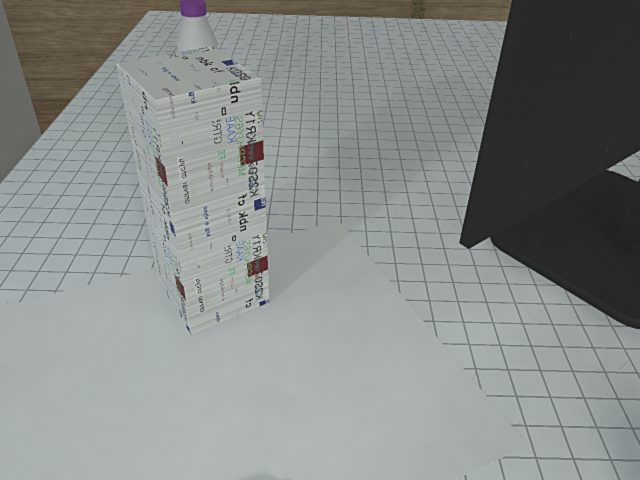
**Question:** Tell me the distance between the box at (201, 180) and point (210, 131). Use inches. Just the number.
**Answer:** 1.4

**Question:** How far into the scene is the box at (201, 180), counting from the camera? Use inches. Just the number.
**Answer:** 15.0

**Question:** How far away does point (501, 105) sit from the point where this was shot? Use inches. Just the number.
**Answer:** 11.9

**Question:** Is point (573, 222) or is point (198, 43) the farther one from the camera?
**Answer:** point (198, 43)

